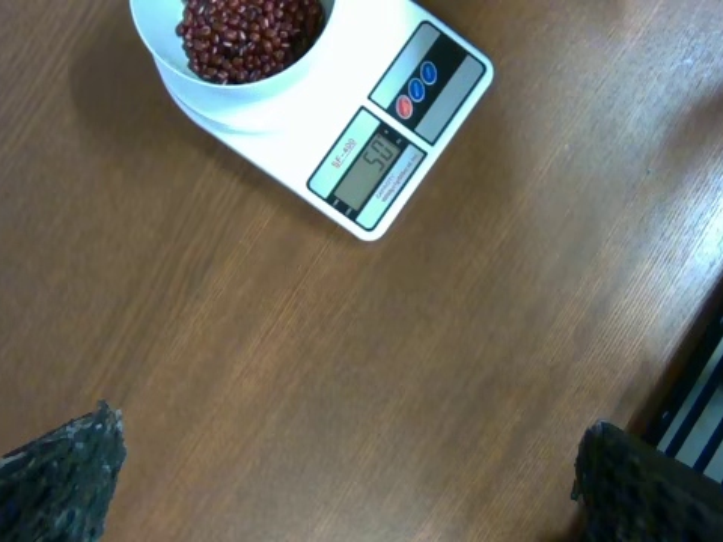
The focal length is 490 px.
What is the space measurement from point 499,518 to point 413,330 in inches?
5.63

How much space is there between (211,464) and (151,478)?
0.147ft

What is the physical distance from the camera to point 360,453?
342 millimetres

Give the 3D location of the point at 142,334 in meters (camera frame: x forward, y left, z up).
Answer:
(0.351, 0.158, -0.046)

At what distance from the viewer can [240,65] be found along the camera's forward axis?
0.31m

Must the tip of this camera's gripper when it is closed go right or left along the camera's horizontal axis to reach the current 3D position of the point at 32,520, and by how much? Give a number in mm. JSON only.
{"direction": "left", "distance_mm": 46}

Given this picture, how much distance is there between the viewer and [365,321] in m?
0.35

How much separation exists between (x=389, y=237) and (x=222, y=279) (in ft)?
0.41

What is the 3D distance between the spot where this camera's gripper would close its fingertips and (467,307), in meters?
0.26

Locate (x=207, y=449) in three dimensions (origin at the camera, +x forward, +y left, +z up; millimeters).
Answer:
(345, 110, -127)

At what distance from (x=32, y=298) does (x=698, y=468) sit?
47.6 centimetres

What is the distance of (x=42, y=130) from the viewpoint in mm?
361

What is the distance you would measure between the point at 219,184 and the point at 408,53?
16.2cm

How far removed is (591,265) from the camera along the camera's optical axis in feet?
1.13

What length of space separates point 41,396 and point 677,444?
0.44 metres

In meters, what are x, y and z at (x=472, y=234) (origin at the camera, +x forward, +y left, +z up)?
(0.348, -0.078, 0.026)

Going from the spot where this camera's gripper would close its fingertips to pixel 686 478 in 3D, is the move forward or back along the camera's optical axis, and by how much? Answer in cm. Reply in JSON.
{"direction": "back", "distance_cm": 2.4}

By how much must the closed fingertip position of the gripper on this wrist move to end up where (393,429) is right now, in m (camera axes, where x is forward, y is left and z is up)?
(0.247, -0.024, -0.077)

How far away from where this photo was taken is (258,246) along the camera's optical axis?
35.2 centimetres

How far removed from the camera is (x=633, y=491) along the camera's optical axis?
81 mm

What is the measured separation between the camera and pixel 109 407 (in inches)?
13.73

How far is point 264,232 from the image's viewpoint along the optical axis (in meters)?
0.35
